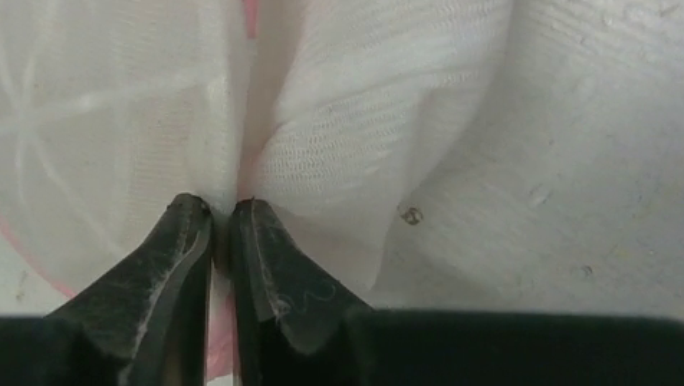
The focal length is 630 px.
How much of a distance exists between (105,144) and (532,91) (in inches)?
4.44

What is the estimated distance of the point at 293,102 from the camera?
0.150m

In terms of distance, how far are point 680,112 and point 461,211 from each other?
54mm

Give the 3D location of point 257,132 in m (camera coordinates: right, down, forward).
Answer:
(-0.021, -0.015, 0.151)

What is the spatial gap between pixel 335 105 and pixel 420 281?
60 millimetres

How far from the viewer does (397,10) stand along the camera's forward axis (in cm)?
14.7

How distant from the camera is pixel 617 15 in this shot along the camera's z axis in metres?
0.156

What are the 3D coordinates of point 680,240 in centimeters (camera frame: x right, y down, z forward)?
(7.7, 1.0, 16.0)

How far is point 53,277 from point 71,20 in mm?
80

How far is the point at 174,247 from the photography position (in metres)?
0.105

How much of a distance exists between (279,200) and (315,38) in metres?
0.041

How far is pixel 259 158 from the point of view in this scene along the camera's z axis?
0.491ft

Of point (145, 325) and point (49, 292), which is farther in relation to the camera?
point (49, 292)

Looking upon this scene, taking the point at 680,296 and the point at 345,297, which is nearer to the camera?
the point at 345,297

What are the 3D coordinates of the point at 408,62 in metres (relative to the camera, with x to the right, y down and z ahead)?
(0.015, -0.030, 0.146)

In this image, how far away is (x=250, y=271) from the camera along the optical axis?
0.315 feet

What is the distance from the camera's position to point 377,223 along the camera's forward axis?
6.41 inches

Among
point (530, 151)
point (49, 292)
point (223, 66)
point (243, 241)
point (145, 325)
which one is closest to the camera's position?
point (145, 325)

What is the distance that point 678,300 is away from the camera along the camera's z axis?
0.530 ft

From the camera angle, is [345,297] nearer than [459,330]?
No

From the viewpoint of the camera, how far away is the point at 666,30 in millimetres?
153

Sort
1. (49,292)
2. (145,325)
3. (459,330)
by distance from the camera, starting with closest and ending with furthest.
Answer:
(459,330) → (145,325) → (49,292)

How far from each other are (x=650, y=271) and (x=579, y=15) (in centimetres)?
6.3
